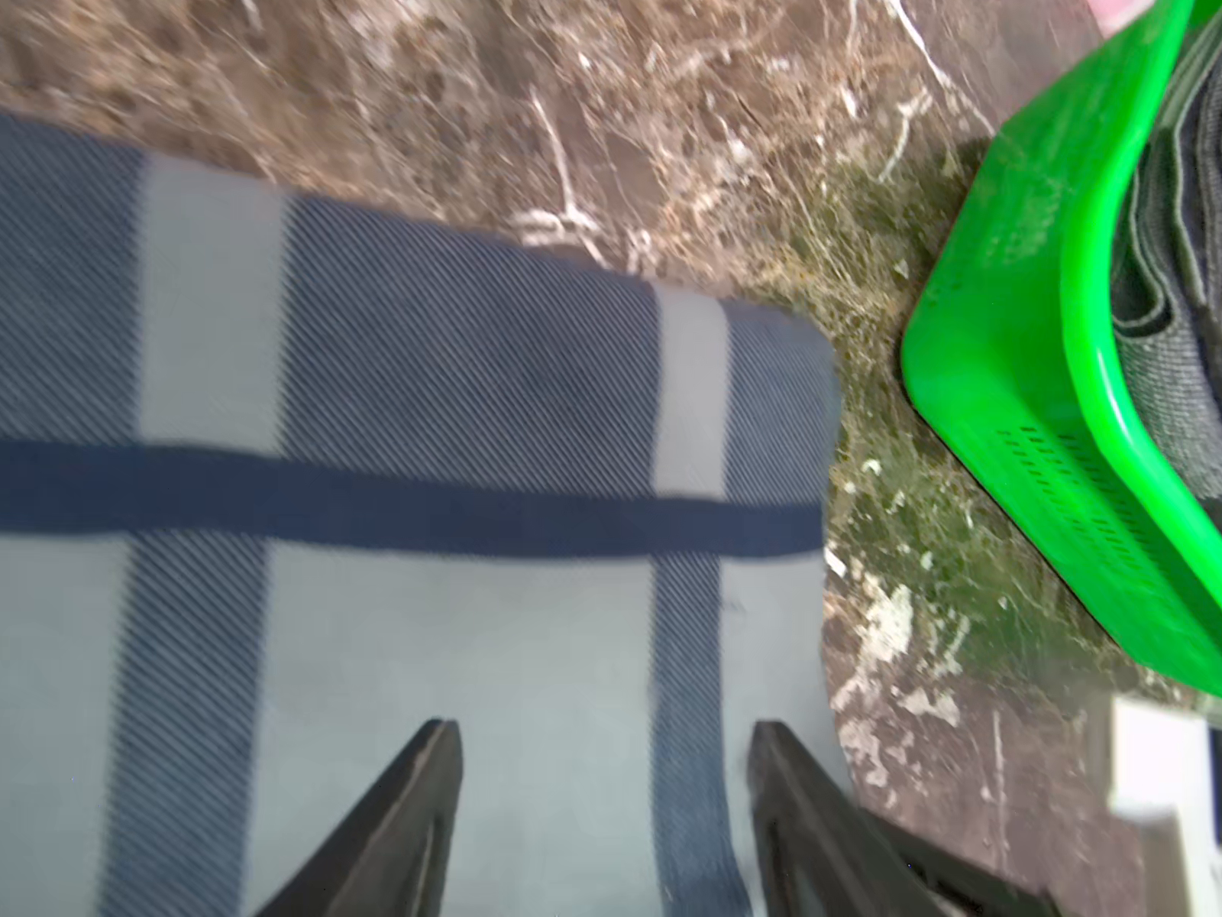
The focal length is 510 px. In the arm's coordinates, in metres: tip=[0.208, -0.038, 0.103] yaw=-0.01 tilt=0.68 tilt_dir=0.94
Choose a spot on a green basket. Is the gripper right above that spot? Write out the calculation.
Green basket: at (1010, 361)
Going straight down, the gripper lands at: (506, 643)
Offset right in the image ≈ 0.191 m
Offset up in the image ≈ 0.094 m
Image right, in the arm's axes = (cos(yaw), sin(yaw)) = (cos(-0.01), sin(-0.01)) = (1.000, -0.010)
Image up, in the arm's axes = (-sin(yaw), cos(yaw)) = (0.010, 1.000)
Move = offset right × image right + offset up × image up = 0.191 × (1.000, -0.010) + 0.094 × (0.010, 1.000) = (0.192, 0.092) m
Goal = tip + move = (0.208, -0.038) + (0.192, 0.092) = (0.400, 0.054) m
Distance to move = √(0.192² + 0.092²) = 0.213 m
Lined up (within 0.02 m)? 0.213 ≥ 0.02, so no
